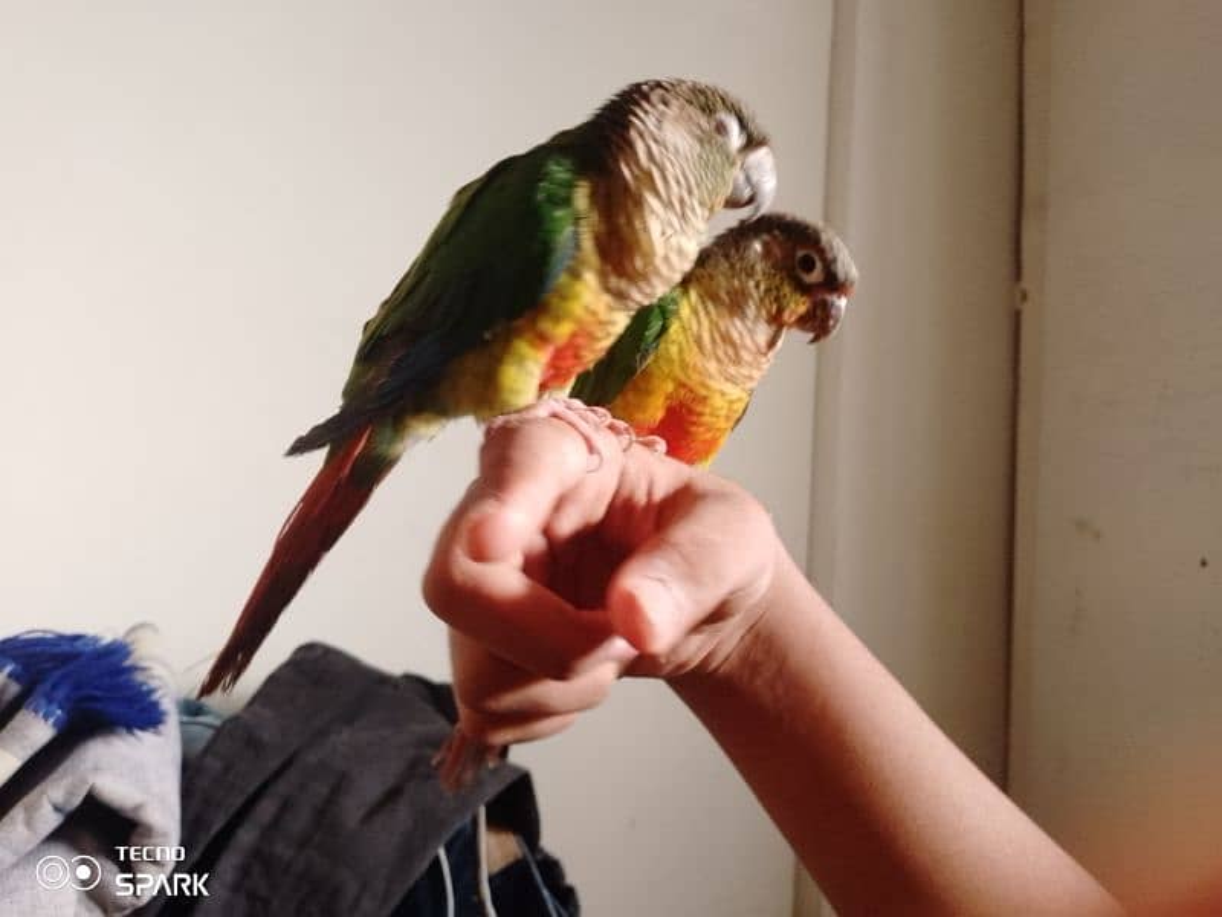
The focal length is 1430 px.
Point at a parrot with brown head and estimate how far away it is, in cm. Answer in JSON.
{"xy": [517, 300], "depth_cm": 41.7}
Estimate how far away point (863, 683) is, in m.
0.46
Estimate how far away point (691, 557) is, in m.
0.34
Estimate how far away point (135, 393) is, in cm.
62.4
